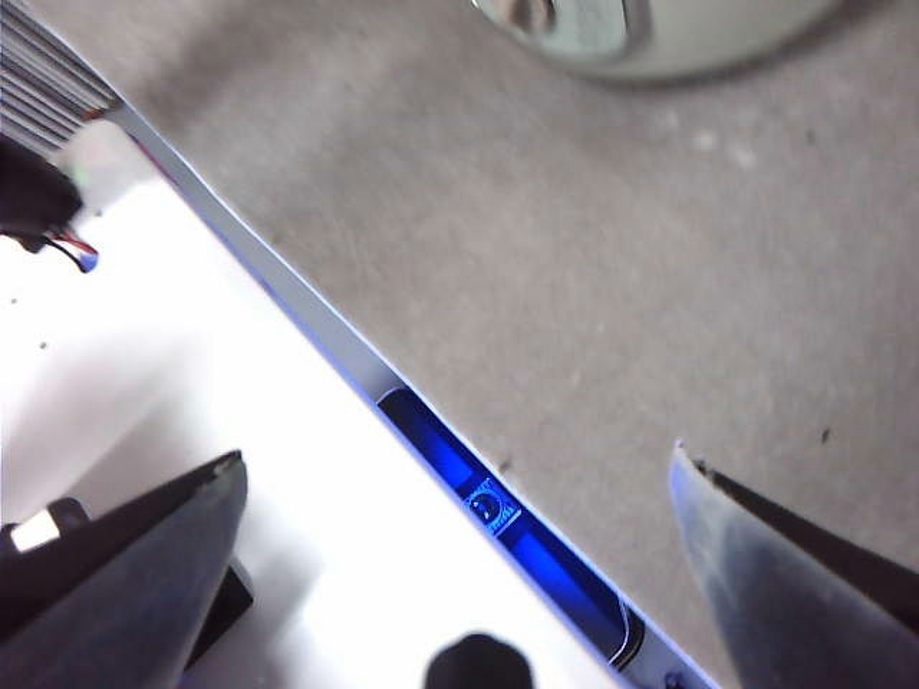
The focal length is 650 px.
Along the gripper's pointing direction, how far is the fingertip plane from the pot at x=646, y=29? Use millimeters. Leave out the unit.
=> 236
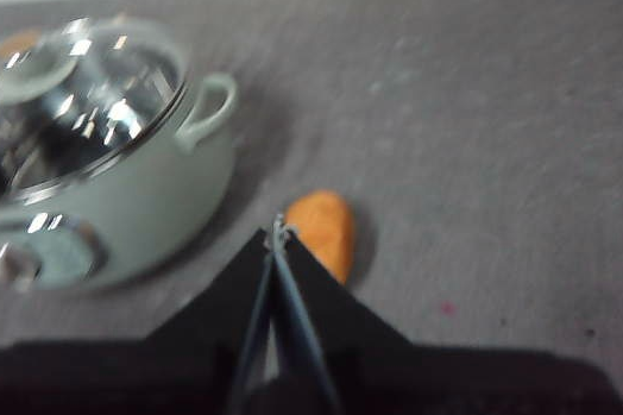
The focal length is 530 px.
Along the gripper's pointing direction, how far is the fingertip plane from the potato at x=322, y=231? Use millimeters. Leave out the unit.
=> 223
